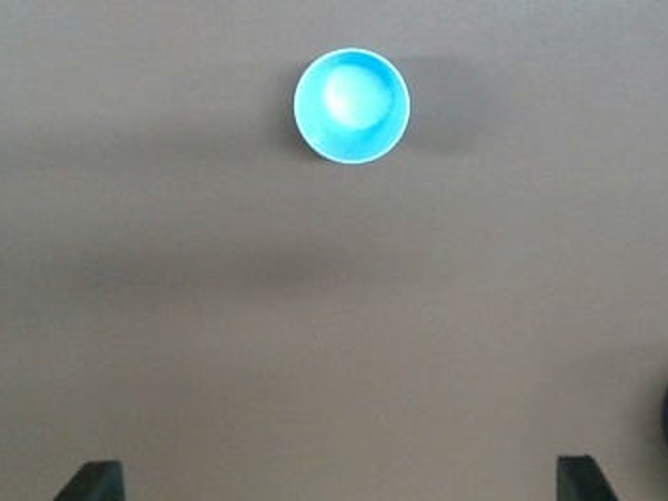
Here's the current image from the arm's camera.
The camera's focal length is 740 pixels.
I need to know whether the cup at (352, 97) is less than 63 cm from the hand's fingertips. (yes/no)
Yes
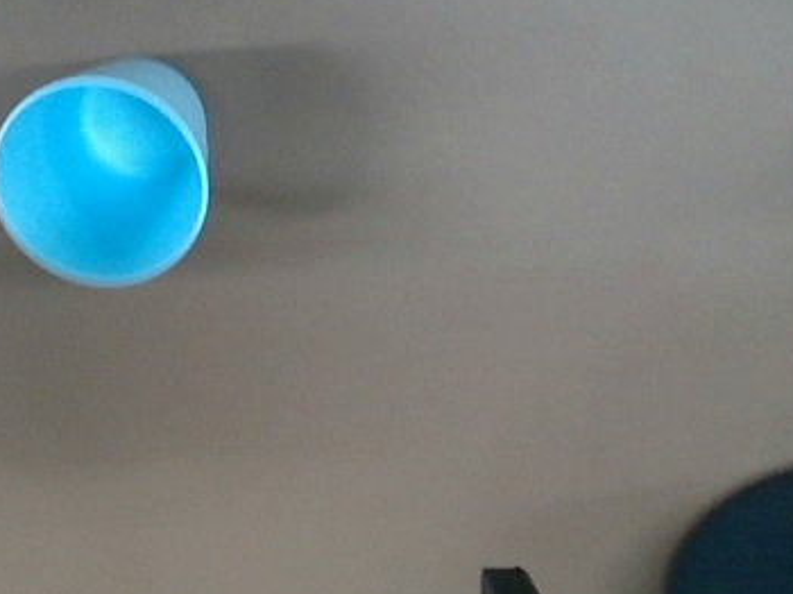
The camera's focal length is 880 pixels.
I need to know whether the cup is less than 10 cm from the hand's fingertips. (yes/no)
No
